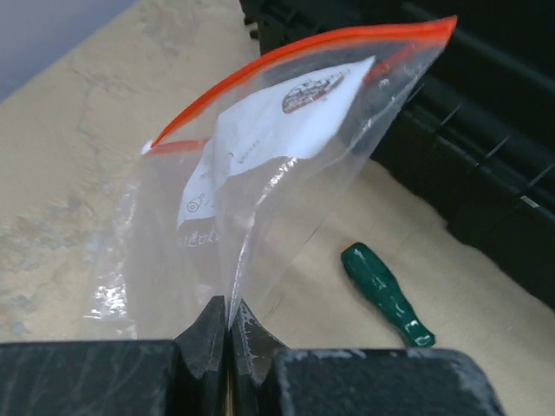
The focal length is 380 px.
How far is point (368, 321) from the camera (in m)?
0.28
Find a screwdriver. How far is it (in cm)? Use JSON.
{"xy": [387, 294], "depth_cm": 26.6}
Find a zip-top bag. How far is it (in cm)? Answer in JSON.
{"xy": [267, 200], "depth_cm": 12.6}
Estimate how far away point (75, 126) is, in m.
0.40
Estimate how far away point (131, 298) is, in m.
0.30
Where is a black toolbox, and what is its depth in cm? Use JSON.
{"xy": [518, 130], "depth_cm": 19.7}
